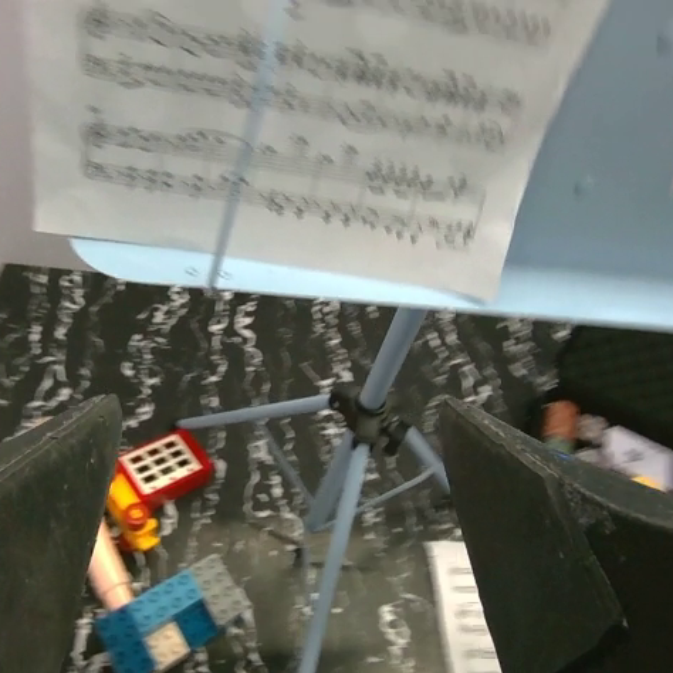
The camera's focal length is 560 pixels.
fingertips to the page at 368,145: 139 millimeters
the stand leg at 348,503 left/right of gripper: Right
fingers to the stand leg at 348,503 forward along the tool axis: 109 millimeters
